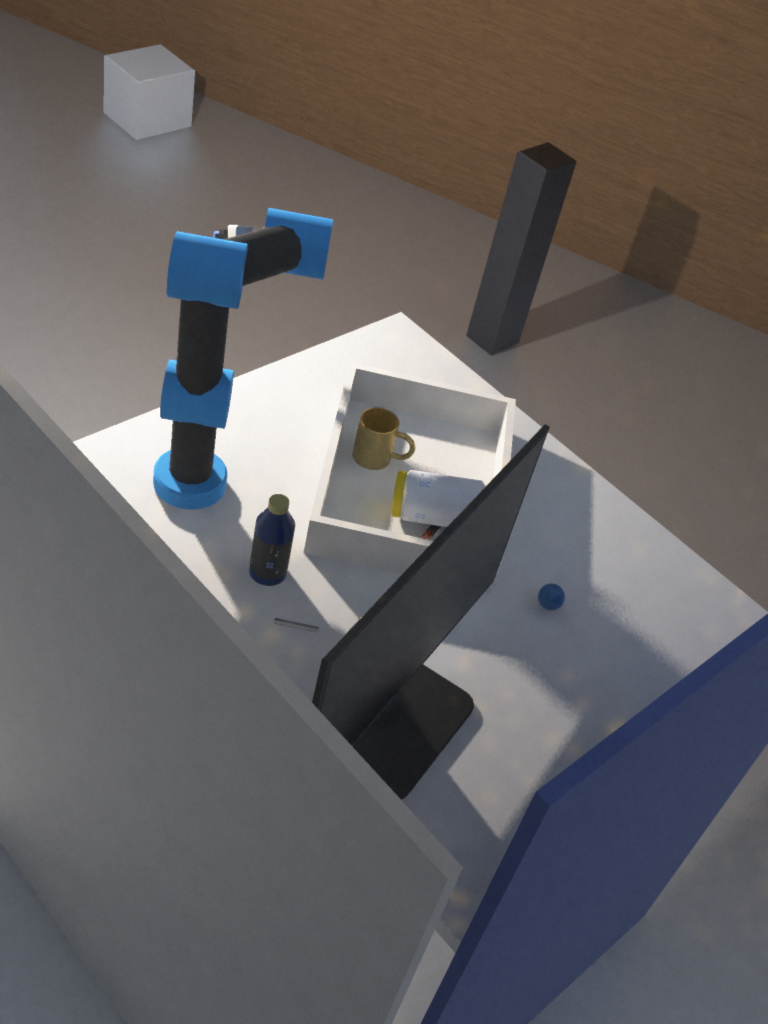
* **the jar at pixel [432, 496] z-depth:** 1.89 m.
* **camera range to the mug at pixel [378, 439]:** 1.98 m.
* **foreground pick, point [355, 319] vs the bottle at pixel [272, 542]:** The bottle at pixel [272, 542].
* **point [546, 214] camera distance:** 3.53 m.
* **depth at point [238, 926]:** 1.57 m.
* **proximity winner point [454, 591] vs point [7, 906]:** Point [454, 591].
